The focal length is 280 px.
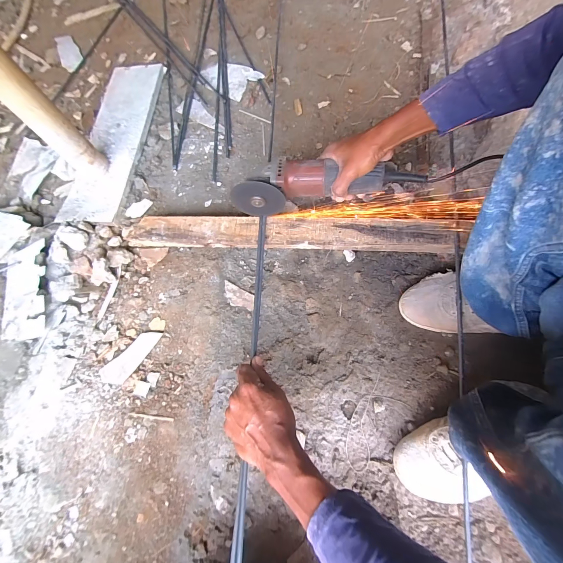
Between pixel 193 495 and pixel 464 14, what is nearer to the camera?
pixel 193 495

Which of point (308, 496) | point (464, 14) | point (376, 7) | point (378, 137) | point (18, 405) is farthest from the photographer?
point (376, 7)

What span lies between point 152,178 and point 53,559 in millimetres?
744

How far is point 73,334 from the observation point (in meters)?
0.556

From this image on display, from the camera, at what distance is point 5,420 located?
50.5cm

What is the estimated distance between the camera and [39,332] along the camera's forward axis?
0.544m

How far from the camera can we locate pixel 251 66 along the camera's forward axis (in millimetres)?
799

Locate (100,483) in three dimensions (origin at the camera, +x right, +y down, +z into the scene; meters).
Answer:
(-0.299, 0.335, 0.463)

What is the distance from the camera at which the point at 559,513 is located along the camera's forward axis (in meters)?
0.169

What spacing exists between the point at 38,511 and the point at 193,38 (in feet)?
3.995

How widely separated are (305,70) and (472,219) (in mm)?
627

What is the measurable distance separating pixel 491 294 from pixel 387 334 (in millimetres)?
184

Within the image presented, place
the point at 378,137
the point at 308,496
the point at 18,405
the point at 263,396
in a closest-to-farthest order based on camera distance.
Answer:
the point at 308,496
the point at 263,396
the point at 378,137
the point at 18,405

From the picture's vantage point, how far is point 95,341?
1.796ft

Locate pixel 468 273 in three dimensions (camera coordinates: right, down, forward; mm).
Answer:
(258, -10, 384)

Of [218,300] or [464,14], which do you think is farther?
[464,14]

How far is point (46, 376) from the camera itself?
528 millimetres

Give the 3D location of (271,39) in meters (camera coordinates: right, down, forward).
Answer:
(-0.029, -0.727, 0.840)

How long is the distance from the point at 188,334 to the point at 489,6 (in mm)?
1069

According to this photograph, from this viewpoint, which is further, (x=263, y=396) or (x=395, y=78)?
(x=395, y=78)

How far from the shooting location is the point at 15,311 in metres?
0.560

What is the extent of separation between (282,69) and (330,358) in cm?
79.9

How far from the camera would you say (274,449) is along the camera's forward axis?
0.339 metres
